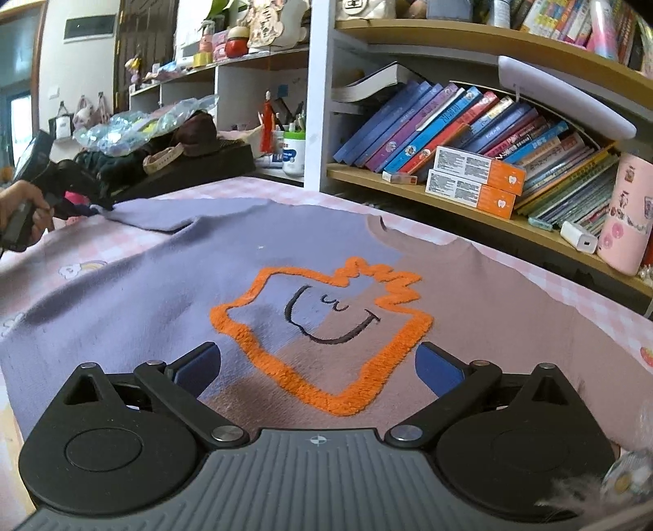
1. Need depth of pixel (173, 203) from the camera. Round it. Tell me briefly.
In this image, the depth of pixel (173, 203) is roughly 45cm.
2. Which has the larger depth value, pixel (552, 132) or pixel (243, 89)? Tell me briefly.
Measured from the camera, the farther of pixel (552, 132) and pixel (243, 89) is pixel (243, 89).
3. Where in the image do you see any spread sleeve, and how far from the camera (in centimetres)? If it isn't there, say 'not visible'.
(150, 216), 41cm
